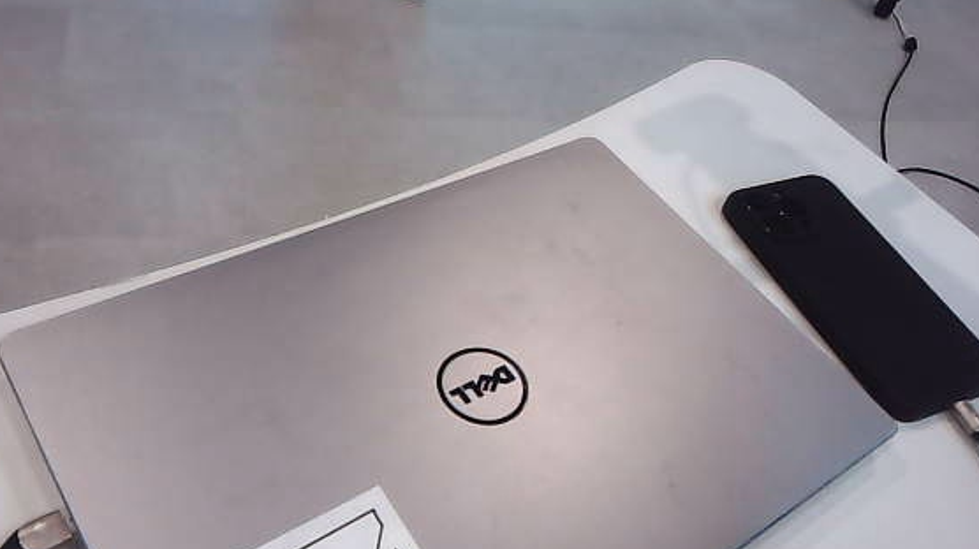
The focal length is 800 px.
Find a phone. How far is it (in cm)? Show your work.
Location: (870, 307)
Opposite edges: (757, 187), (955, 400)
Apparent span = √((955 − 757)² + (400 − 187)²) = 291 px
Real span ≈ 16.0 cm
Distance = focal length × real span / apparent span = 800 × 16.0 / 291 = 44.0 cm
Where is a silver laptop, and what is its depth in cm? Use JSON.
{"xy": [581, 412], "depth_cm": 34.6}
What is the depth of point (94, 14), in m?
1.60
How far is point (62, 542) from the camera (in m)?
0.28
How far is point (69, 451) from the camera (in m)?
0.30
